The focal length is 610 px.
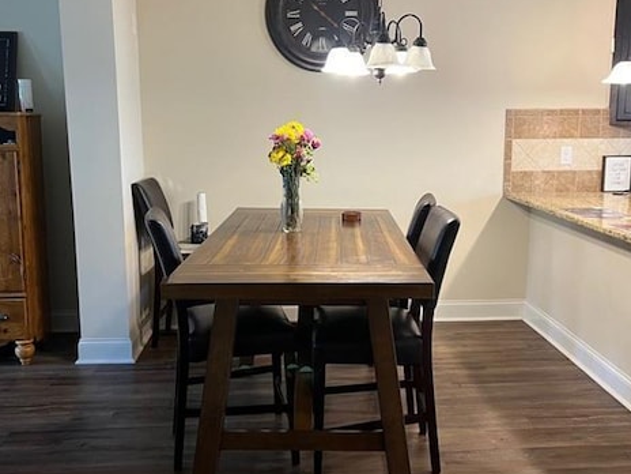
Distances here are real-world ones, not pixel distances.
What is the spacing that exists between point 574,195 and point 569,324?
83 centimetres

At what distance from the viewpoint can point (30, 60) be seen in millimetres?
3638

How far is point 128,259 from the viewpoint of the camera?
3388 millimetres

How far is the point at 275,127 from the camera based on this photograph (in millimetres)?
3796

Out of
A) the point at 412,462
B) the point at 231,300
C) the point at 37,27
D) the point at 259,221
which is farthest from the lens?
the point at 37,27

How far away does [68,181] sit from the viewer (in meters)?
3.77

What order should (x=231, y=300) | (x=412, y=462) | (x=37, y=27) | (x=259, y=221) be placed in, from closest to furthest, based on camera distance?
(x=231, y=300), (x=412, y=462), (x=259, y=221), (x=37, y=27)

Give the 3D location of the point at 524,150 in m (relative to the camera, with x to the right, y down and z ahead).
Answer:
(1.35, -0.56, 3.86)

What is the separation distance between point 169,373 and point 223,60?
1872mm

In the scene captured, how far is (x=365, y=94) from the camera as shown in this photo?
12.4 ft

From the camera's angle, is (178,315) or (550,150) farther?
(550,150)

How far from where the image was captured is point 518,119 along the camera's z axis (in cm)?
382

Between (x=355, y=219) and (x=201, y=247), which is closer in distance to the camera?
(x=201, y=247)

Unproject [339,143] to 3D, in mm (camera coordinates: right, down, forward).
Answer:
(152, -594, 3828)

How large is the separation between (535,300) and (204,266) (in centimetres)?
257

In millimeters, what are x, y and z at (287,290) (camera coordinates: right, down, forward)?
(-89, 171, 1956)

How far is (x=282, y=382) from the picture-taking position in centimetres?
295

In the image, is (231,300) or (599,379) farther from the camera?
(599,379)

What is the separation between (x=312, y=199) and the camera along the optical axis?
12.8ft

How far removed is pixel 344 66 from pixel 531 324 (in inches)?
91.5

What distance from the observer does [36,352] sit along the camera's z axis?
357cm

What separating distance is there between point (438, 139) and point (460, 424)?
72.7 inches

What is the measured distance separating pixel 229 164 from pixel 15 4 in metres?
1.56
